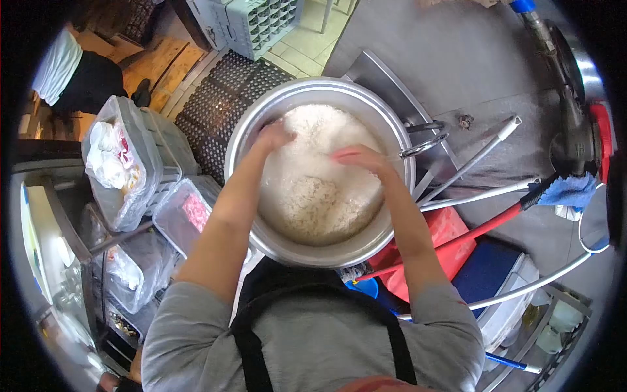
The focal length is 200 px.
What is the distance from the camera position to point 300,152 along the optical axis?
1.615ft

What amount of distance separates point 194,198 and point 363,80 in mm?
1003

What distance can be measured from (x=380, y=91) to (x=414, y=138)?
194 millimetres

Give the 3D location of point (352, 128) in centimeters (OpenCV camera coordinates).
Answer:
(10.1, -20.5, 53.7)

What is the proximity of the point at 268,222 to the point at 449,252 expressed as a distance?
80.6cm

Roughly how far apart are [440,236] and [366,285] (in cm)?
51.8

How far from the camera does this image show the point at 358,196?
21.38 inches

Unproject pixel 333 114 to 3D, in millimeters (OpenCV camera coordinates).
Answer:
(44, -238, 515)

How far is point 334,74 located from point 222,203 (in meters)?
0.61

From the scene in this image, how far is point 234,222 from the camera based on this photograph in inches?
10.28

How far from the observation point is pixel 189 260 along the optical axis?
0.649 ft

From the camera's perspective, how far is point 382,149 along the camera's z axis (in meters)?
0.54

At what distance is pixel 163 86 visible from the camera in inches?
36.33

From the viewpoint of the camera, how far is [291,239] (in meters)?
0.54

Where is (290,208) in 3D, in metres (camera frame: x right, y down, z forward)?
(-0.067, 0.020, 0.505)

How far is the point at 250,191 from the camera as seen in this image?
308 millimetres

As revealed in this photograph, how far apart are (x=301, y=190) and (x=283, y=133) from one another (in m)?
0.15

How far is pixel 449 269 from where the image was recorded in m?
0.81
